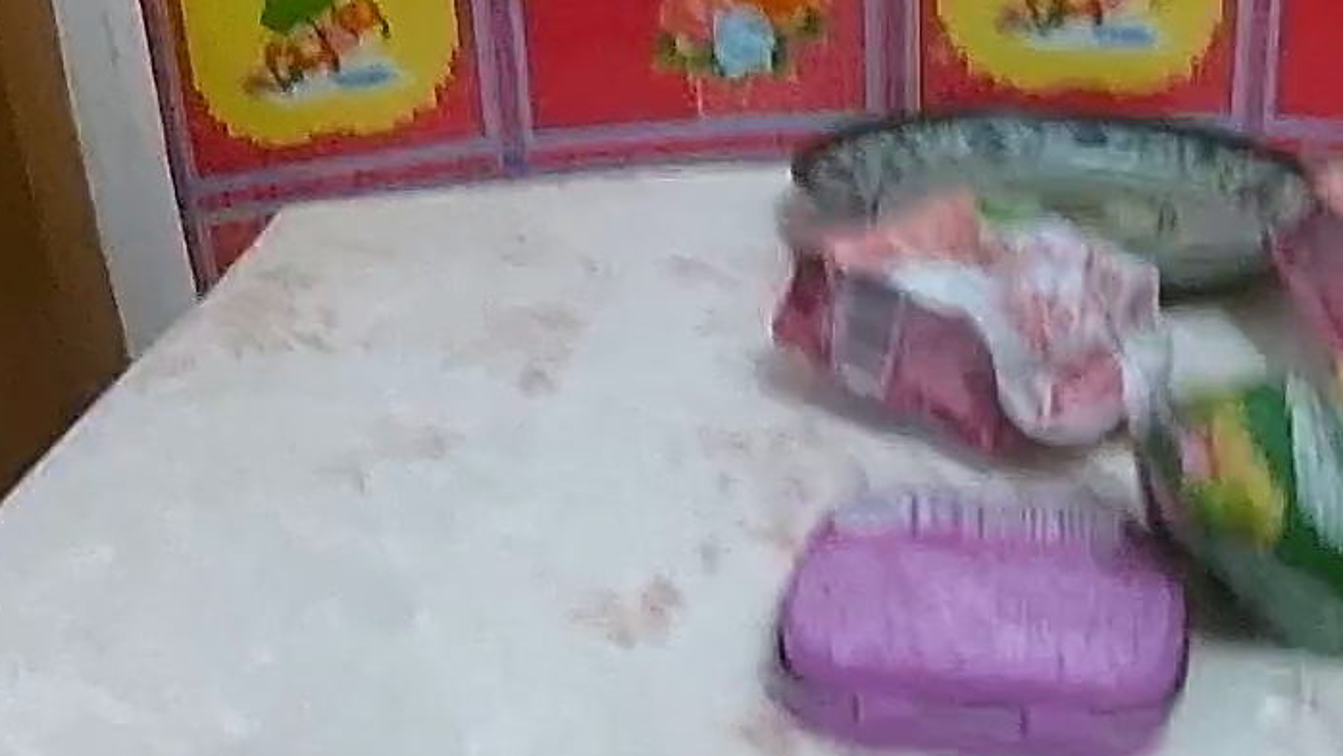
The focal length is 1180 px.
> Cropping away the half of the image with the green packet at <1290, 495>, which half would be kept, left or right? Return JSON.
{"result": "left"}
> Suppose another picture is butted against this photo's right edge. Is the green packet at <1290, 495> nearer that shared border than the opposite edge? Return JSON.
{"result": "yes"}
